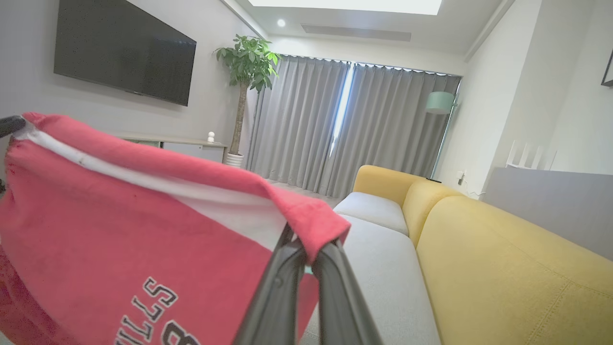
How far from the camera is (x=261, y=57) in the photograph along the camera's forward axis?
3.09 m

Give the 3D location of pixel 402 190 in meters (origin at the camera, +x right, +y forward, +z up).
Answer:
(1.043, 2.565, 0.015)

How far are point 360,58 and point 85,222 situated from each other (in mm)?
3888

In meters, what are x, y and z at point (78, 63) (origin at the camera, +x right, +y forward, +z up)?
(-1.690, 1.657, 0.947)

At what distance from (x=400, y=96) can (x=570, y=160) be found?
2453 millimetres

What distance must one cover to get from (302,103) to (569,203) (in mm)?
3455

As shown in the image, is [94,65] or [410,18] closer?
[94,65]

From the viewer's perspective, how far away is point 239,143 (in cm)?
349.6

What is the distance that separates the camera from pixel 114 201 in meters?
0.14

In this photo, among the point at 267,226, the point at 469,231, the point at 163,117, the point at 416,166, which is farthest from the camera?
the point at 416,166

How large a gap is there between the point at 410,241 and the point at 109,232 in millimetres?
1443

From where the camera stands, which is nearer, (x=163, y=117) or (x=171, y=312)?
(x=171, y=312)

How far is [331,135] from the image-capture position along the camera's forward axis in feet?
12.03

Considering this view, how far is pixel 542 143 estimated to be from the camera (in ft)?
4.42

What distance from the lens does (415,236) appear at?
151.4cm

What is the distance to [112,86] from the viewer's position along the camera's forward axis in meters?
1.91

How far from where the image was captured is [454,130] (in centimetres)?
270.1

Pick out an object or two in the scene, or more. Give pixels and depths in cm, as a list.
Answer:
- cloth [119,230]: 14.3 cm
